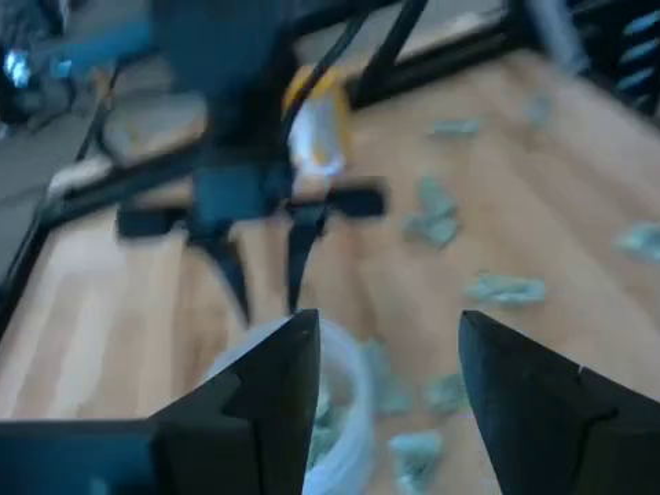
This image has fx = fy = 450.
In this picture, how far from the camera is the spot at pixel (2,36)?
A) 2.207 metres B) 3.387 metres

B

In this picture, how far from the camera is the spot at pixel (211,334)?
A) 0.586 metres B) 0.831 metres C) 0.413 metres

C

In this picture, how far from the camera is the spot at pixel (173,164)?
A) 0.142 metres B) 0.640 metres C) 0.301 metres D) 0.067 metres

B

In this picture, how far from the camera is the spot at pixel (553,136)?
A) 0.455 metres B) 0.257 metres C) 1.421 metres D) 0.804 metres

A

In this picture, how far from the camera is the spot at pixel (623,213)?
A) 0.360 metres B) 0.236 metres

A

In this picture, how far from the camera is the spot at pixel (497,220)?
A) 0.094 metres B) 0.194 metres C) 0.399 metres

C

